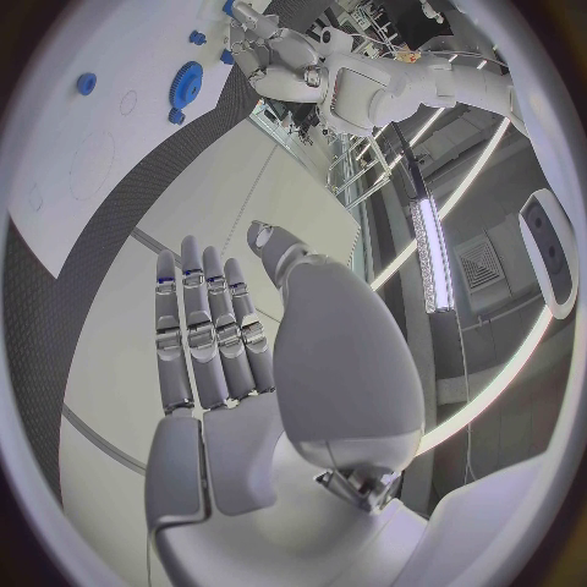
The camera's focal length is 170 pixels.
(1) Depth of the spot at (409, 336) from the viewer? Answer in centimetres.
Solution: 192.2 centimetres
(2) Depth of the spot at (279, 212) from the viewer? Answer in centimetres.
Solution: 136.7 centimetres
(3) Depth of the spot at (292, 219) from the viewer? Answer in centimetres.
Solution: 141.5 centimetres
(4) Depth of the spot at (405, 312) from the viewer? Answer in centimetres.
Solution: 205.4 centimetres
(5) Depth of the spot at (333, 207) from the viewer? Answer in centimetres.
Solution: 149.7 centimetres
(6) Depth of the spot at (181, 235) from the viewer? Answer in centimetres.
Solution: 110.8 centimetres
